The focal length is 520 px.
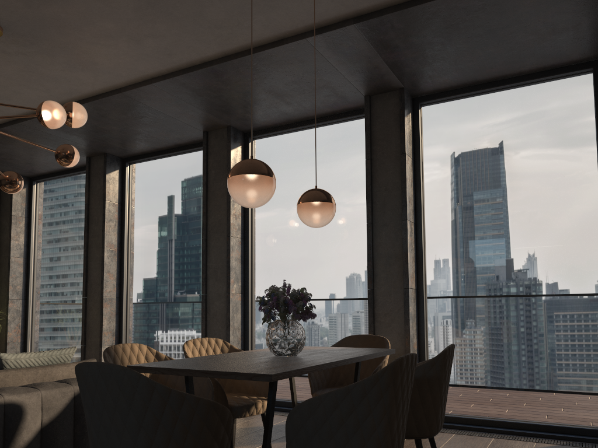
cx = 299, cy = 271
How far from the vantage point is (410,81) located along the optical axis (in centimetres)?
452

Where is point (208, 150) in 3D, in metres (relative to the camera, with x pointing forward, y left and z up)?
(5.70, 1.00, 1.33)

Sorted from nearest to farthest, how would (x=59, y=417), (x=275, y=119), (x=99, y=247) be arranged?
(x=59, y=417) → (x=275, y=119) → (x=99, y=247)

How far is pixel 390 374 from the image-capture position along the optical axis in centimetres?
191

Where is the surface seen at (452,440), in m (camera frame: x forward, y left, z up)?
(4.00, -1.19, -1.32)

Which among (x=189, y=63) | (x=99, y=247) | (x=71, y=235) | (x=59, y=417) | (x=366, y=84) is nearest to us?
(x=59, y=417)

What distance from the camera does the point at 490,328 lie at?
14.5 feet

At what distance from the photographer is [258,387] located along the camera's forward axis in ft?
11.1

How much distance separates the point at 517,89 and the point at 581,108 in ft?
1.79

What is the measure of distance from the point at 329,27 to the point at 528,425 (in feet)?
11.4

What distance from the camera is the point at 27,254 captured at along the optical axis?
7.51 m

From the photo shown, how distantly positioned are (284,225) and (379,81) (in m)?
1.75

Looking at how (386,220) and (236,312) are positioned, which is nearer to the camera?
(386,220)

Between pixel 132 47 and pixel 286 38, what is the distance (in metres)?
1.20

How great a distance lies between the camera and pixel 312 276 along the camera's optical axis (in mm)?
5275

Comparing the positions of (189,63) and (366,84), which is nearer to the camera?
(189,63)

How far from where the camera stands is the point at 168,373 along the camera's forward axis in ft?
7.21

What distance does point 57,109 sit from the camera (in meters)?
3.52

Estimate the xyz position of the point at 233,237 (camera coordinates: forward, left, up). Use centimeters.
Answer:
(551, 70, 36)

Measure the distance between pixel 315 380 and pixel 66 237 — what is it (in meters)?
5.07

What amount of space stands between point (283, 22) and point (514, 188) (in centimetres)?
234

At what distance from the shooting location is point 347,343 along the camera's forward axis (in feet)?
12.6

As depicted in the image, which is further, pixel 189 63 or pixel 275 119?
pixel 275 119
